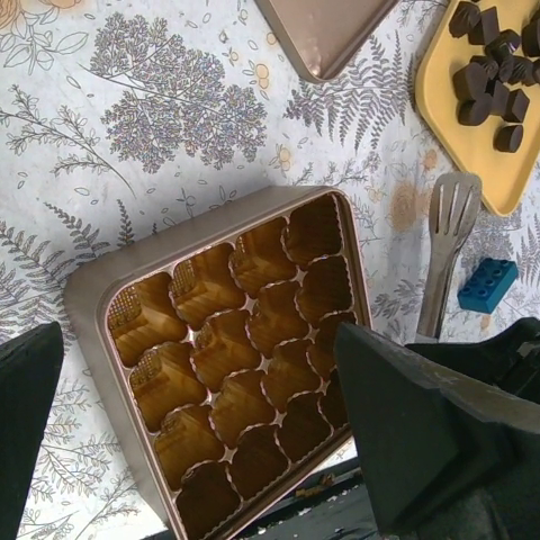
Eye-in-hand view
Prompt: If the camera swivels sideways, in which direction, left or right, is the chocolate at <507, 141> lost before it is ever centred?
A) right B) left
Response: B

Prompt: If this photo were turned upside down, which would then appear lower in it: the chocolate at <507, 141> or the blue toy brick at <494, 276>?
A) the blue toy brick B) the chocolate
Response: B

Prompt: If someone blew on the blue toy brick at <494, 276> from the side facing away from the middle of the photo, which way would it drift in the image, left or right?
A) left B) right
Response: A

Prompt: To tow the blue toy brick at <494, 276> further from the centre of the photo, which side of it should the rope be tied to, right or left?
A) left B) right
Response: B

